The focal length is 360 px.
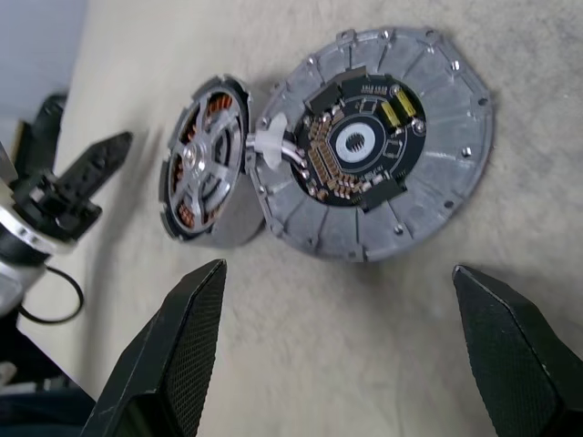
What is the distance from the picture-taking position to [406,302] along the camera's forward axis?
4.62 inches

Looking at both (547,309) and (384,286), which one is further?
(384,286)

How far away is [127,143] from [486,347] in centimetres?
31.9

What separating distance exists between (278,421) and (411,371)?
0.065 m

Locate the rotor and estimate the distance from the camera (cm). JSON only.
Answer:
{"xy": [203, 173], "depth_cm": 17.9}

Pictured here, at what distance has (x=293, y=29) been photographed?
192mm

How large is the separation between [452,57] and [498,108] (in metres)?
0.023

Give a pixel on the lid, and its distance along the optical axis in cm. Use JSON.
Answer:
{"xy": [377, 154], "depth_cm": 12.6}

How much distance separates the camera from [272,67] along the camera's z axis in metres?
0.198

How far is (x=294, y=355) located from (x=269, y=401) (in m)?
0.025

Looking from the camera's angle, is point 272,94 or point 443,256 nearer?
point 443,256

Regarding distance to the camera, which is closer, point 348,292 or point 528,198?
point 528,198

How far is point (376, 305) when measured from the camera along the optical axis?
0.125 m

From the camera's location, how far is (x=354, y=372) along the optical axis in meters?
0.127

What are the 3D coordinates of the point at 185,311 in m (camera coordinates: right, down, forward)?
(-0.022, 0.020, 0.076)

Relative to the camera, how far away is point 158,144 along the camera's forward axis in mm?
289

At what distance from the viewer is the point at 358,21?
154 mm

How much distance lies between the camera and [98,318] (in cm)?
30.6

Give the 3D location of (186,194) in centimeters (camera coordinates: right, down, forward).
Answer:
(-5.3, -1.3, 18.8)
